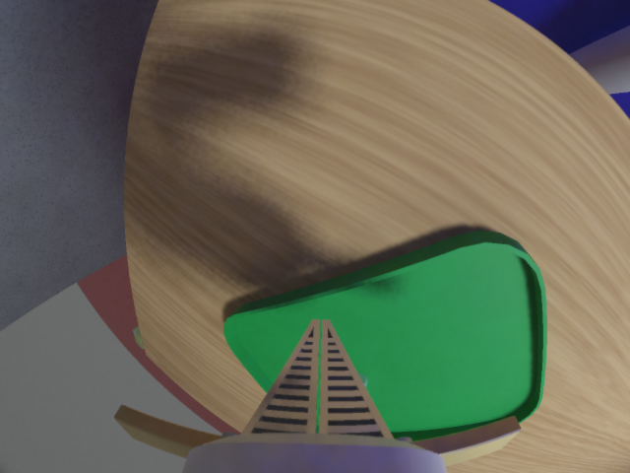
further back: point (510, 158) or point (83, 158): point (83, 158)
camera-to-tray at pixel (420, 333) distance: 12.4 centimetres
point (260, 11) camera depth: 9.4 centimetres
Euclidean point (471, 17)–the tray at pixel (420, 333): 15.4 centimetres
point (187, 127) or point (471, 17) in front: point (471, 17)
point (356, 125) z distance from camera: 10.2 centimetres
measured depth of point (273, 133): 11.8 centimetres
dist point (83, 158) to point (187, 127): 36.0 centimetres
